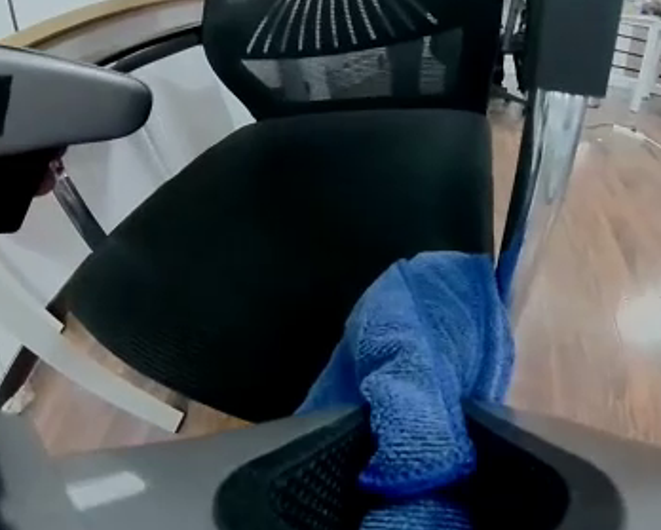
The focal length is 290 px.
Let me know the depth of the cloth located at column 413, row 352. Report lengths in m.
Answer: 0.100 meters.
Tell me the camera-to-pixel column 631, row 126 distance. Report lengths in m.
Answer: 1.102 meters.
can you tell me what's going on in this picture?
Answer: a gripper is holding a blue cloth at the front of a black office chair in a room with a wood-look floor.
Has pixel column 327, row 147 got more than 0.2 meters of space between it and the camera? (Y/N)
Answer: Y.
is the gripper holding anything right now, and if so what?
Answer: yes, it's holding a blue cloth.
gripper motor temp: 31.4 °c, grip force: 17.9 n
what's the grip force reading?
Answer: 17.9 n
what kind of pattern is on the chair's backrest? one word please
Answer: lines
